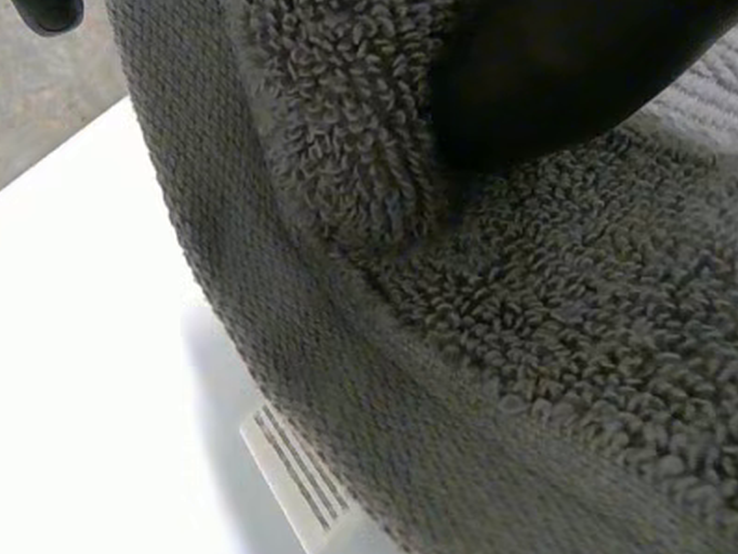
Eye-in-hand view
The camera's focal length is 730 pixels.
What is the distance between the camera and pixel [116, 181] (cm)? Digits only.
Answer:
41.9
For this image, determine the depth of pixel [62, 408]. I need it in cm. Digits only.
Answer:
28.1
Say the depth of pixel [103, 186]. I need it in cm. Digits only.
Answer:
42.5
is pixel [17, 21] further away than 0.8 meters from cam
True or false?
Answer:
false
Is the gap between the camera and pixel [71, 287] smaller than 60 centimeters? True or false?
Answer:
true
